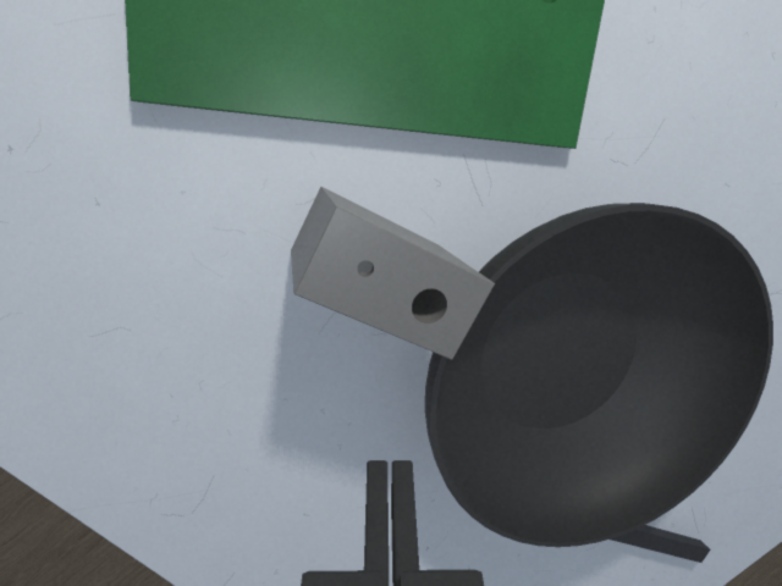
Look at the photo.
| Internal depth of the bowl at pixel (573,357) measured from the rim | 5.1 cm |
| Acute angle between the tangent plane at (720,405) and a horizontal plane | 71 deg |
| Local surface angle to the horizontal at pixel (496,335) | 1 deg |
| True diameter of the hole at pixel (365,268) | 0.7 cm |
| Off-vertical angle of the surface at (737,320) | 20 deg |
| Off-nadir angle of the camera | 21 deg |
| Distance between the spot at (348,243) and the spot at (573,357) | 19.4 cm |
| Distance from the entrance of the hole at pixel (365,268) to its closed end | 0.4 cm |
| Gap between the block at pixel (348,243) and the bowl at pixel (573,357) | 0.6 cm |
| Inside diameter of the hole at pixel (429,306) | 1.5 cm |
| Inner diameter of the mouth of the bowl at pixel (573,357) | 19.6 cm |
